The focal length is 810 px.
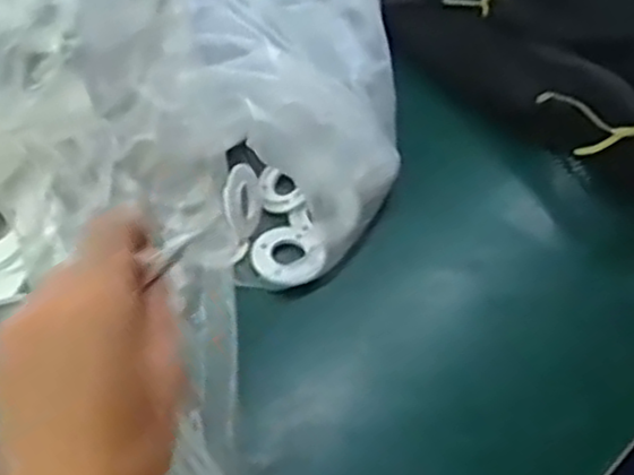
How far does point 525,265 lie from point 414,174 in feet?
0.319

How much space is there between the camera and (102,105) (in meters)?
0.506

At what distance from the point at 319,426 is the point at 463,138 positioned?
0.791 ft

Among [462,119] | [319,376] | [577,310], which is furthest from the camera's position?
[462,119]

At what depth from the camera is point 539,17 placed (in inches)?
25.07

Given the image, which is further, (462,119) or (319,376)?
(462,119)

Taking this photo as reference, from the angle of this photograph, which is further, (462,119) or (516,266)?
(462,119)

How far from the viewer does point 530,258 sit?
1.723ft

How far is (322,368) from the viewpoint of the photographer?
46.6 cm

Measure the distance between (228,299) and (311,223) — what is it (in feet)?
0.270

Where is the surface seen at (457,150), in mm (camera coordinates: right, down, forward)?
(94, -59, 570)

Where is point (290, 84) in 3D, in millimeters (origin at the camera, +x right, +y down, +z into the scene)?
(-17, -91, 489)

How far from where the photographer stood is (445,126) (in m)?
0.585

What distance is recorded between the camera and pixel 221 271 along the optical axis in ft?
1.589

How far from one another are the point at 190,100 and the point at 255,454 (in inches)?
8.62

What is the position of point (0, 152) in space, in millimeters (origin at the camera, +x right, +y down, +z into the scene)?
(-178, -48, 441)

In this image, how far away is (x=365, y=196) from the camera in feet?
1.697

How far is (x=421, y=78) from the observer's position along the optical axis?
0.608 m

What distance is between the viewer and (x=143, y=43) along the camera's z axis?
0.510 metres

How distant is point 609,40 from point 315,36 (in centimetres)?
20.5

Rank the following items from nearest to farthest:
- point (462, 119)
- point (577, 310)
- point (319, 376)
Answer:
point (319, 376)
point (577, 310)
point (462, 119)

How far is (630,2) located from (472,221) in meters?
0.217
